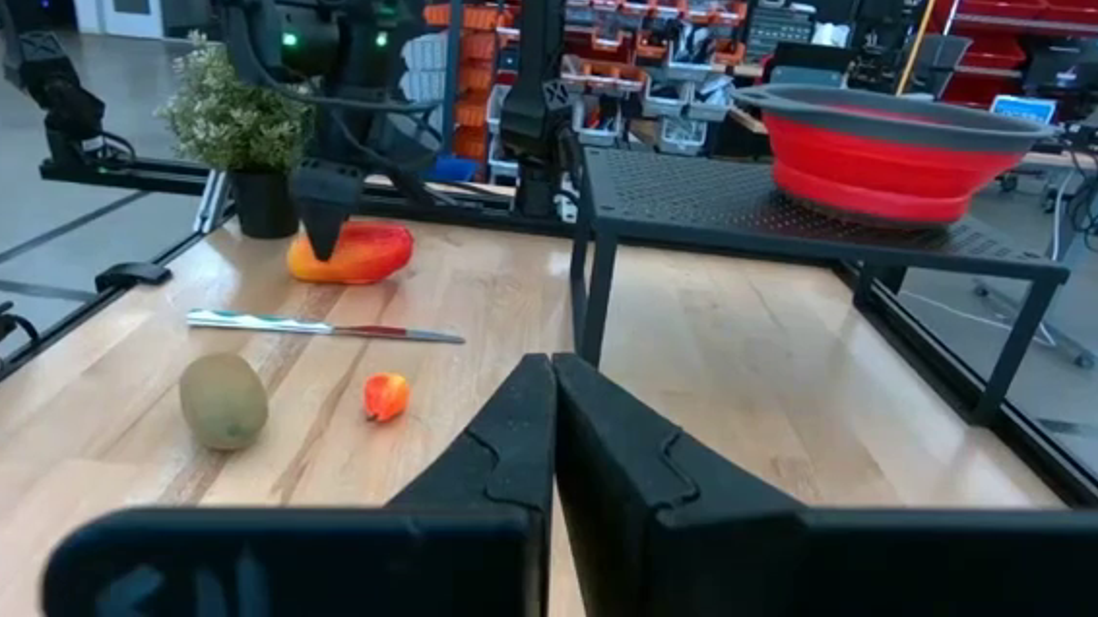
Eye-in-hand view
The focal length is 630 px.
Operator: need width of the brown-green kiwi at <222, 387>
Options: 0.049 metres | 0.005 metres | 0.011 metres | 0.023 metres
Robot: 0.049 metres
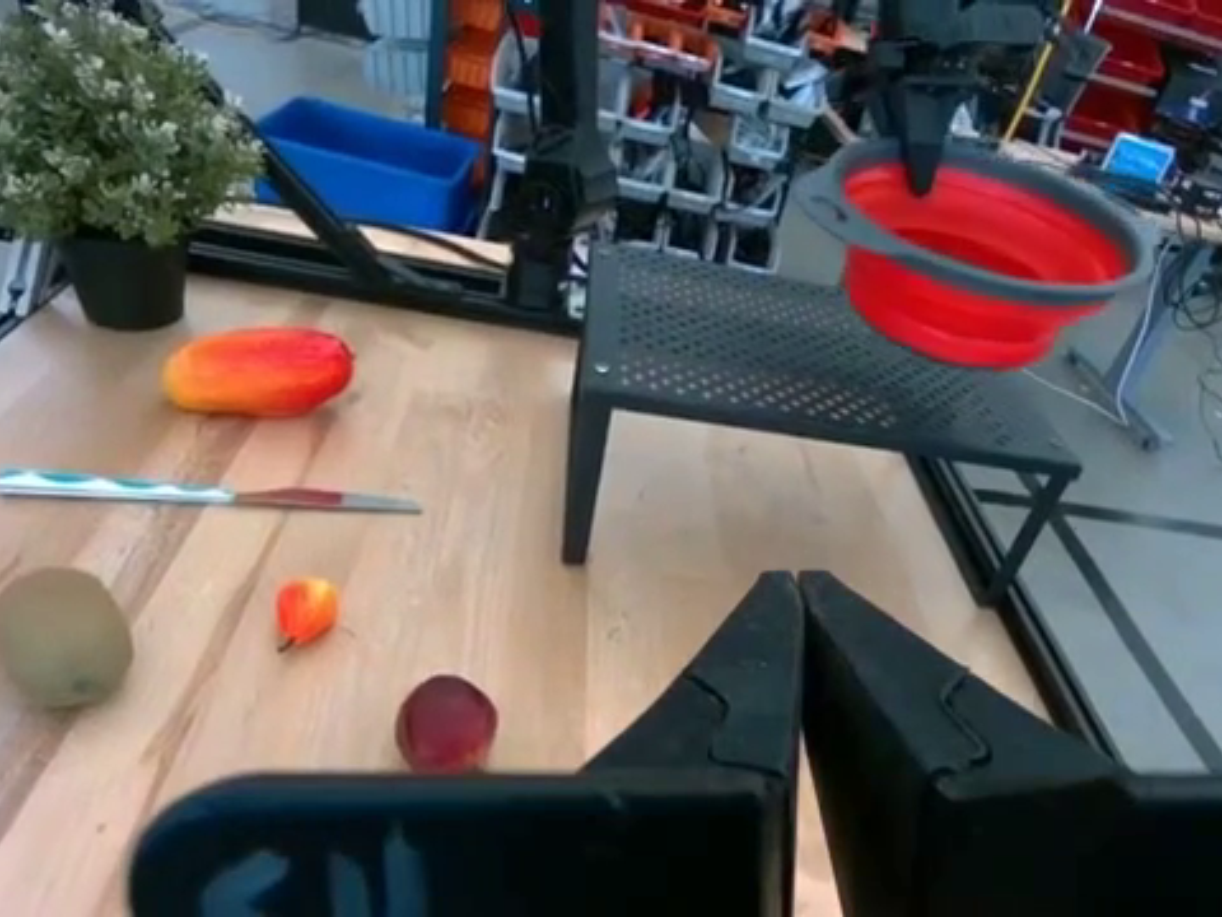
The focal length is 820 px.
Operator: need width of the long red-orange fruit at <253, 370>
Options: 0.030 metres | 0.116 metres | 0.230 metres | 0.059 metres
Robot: 0.059 metres
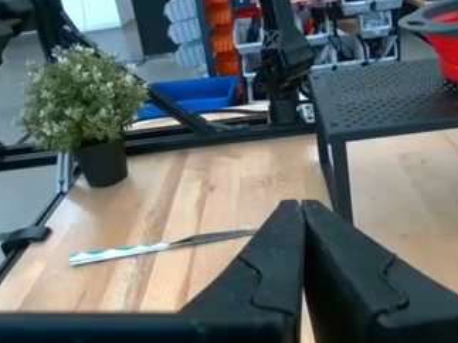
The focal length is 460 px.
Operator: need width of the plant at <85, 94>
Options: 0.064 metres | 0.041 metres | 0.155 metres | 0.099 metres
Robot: 0.155 metres
